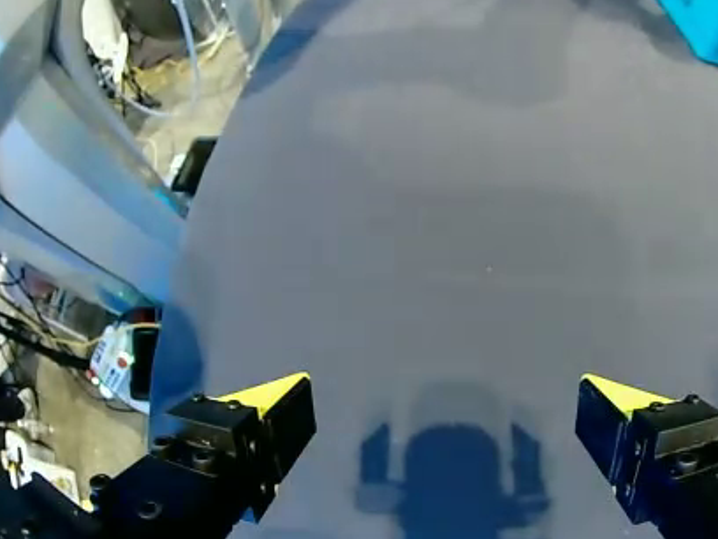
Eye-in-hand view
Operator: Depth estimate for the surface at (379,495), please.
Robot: It's about 23.5 centimeters away.
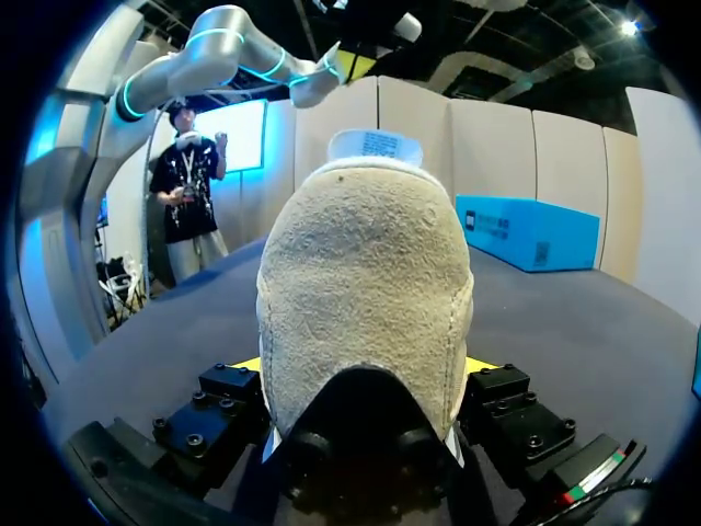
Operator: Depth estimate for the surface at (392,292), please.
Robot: It's about 6.5 centimeters away.
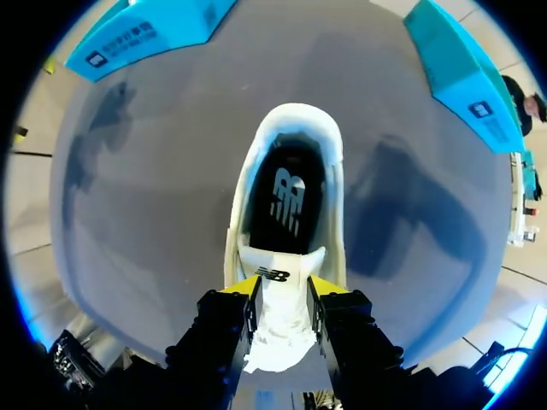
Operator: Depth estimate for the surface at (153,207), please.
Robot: It's about 19.2 centimeters away.
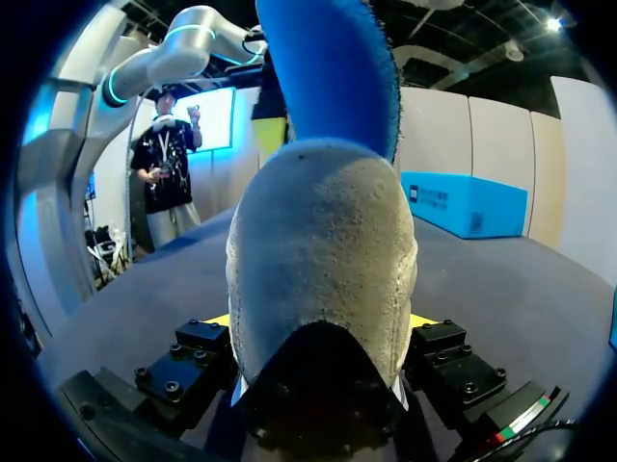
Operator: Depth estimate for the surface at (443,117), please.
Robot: It's about 146.7 centimeters away.
